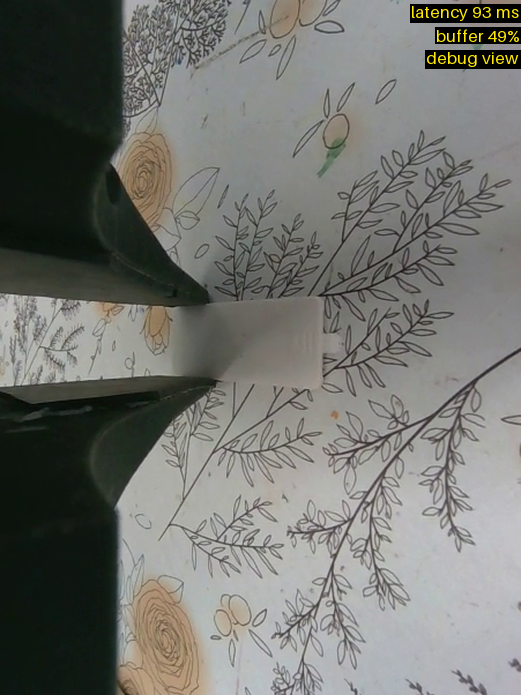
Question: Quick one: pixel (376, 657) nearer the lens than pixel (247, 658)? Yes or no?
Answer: yes

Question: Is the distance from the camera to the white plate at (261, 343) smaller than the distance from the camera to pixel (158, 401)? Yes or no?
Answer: no

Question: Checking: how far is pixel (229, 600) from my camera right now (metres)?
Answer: Pixel (229, 600) sits about 0.142 m away.

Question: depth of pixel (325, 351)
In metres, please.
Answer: Approximately 0.118 m.

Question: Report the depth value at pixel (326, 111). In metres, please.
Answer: Maybe 0.116 m.

